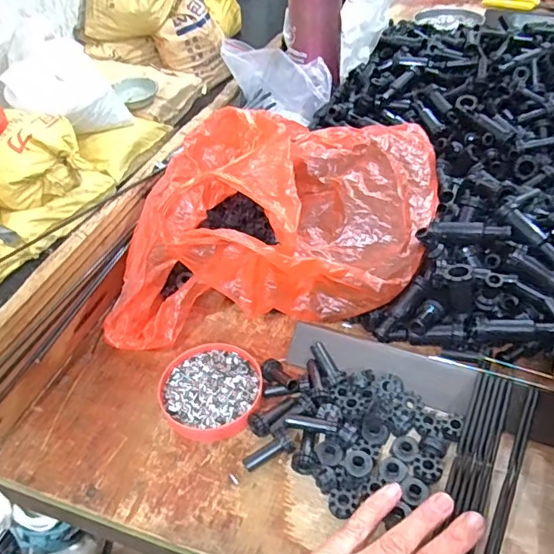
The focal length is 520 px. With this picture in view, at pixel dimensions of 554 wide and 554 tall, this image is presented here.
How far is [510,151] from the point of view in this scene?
56.2 cm

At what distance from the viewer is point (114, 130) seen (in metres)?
2.094

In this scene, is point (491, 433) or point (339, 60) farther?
point (339, 60)

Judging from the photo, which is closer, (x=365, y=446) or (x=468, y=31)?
(x=365, y=446)

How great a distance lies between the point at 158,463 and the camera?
387 millimetres

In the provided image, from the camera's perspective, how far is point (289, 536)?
0.342 metres

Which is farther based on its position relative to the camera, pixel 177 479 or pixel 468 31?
pixel 468 31

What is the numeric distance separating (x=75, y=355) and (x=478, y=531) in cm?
35.0

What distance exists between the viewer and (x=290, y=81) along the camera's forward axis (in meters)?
0.666

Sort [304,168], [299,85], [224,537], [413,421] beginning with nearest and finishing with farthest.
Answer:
[224,537]
[413,421]
[304,168]
[299,85]

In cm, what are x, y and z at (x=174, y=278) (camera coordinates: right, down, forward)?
(-9.6, 0.1, 48.6)

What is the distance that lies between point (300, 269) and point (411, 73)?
39.5 centimetres

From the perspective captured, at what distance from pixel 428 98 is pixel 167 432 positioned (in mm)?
496

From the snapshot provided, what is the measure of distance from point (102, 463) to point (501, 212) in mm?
382

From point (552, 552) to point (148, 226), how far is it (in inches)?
15.30

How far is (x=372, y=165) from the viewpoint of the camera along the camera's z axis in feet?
1.605

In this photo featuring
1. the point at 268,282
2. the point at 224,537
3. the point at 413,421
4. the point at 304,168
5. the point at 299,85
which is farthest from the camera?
the point at 299,85

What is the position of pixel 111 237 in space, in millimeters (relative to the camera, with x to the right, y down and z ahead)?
(-153, -37, 484)

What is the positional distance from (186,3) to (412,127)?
2253 mm

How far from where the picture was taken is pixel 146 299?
459 millimetres

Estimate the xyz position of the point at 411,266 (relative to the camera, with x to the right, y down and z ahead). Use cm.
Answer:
(11.6, -0.9, 45.1)

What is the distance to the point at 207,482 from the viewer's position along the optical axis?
0.373 m

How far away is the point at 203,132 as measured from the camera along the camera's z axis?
0.501 metres
